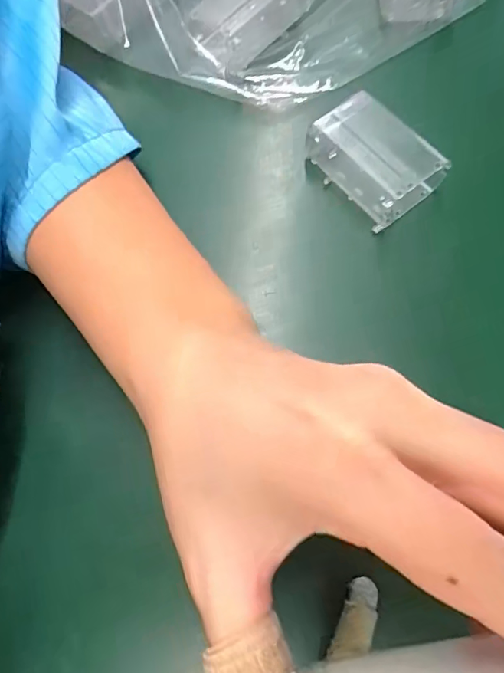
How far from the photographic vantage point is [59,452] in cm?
20.4

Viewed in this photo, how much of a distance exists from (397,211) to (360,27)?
0.402ft

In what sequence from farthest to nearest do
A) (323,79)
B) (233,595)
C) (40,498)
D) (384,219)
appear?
1. (323,79)
2. (384,219)
3. (40,498)
4. (233,595)

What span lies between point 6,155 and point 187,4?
0.155 m

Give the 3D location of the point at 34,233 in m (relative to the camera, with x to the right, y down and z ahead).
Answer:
(-0.078, -0.037, 0.173)

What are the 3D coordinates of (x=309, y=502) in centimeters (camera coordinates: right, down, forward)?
(1.3, 3.6, 10.5)

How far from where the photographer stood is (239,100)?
24.8cm

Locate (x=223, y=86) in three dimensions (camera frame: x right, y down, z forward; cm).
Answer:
(-1.5, -12.8, 24.6)

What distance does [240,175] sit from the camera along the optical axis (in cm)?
28.3

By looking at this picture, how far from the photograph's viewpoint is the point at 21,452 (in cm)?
20.3

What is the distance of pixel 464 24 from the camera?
0.260m

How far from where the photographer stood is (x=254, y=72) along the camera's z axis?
0.258 m

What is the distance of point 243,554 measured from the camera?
0.119m

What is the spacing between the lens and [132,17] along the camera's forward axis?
26.6 centimetres

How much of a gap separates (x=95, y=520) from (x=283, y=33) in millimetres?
261

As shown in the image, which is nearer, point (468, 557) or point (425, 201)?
point (468, 557)

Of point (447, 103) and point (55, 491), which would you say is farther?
point (447, 103)

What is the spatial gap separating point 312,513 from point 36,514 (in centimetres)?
14.0

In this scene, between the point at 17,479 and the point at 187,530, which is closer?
the point at 187,530

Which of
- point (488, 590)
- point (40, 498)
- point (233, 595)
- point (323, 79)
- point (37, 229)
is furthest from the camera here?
point (323, 79)

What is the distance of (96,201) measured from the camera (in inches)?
6.86
